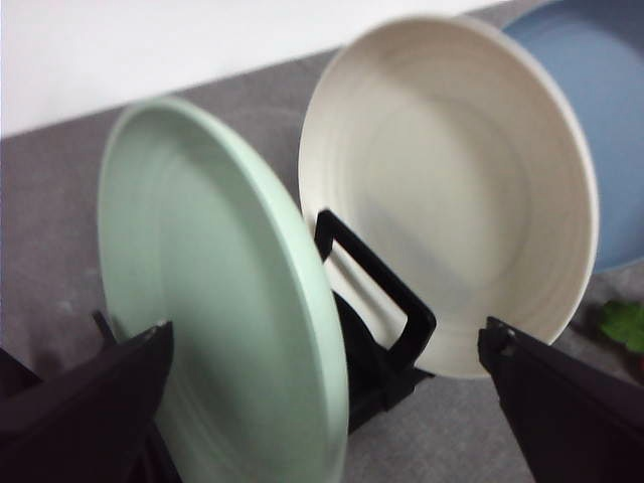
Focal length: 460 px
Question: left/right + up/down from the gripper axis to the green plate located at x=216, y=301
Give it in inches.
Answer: 2.0 inches to the left / 1.1 inches down

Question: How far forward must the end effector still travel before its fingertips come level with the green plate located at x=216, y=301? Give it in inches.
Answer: 2.8 inches

